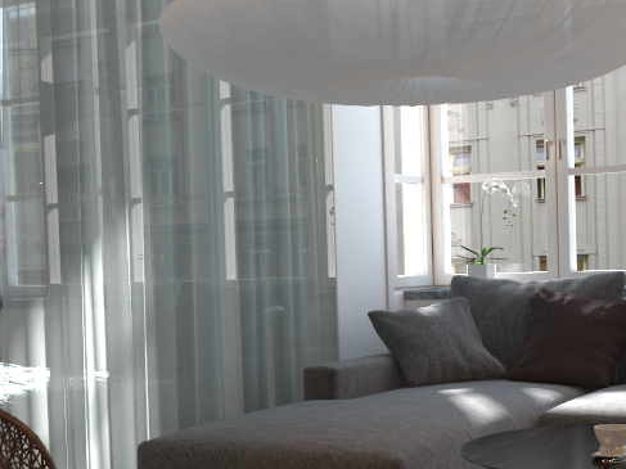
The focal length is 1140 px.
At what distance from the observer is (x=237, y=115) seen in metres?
4.51

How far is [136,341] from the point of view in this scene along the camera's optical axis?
13.0 feet

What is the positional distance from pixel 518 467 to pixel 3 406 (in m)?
1.66

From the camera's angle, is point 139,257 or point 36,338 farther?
point 139,257

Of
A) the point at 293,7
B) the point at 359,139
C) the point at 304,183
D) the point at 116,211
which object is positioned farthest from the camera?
the point at 359,139

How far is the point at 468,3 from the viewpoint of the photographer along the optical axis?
2.65 m

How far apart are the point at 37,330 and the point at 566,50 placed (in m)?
1.82

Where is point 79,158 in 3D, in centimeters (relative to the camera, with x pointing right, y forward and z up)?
(-75, 378, 24)

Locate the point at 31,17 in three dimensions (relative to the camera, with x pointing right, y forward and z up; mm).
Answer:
(-860, 3638, 664)

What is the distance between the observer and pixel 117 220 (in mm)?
3912

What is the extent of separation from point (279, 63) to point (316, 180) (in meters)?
1.98

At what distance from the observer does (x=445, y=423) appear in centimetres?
358

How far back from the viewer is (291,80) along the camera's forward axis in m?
3.16

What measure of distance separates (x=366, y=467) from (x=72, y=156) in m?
1.41

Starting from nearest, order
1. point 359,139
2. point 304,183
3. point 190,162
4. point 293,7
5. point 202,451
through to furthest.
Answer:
point 293,7 < point 202,451 < point 190,162 < point 304,183 < point 359,139

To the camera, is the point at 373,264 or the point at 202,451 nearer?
the point at 202,451

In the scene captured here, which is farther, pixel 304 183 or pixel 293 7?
pixel 304 183

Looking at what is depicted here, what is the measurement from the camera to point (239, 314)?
4460 mm

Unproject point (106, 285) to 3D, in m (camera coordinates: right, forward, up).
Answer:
(-0.68, 3.85, -0.17)

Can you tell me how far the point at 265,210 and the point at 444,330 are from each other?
91 cm

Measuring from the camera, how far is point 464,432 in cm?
353

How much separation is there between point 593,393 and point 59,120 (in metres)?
2.15

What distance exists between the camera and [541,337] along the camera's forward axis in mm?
4651
